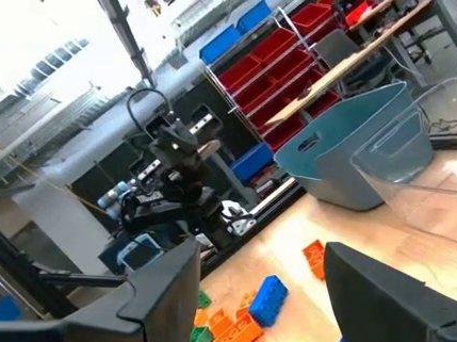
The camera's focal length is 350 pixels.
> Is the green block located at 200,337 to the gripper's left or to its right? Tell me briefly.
Left, judging by the image.
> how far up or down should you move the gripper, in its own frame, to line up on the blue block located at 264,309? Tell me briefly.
9.5 inches down.
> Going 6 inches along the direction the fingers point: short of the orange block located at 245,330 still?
Yep.
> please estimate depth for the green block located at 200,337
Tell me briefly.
I'd say 19.9 inches.
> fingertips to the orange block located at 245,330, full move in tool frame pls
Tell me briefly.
Move 0.1 inches right, 10.3 inches down and 10.0 inches forward.
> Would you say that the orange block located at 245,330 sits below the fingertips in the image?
Yep.
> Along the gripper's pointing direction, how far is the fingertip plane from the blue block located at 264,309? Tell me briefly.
About 10.7 inches.
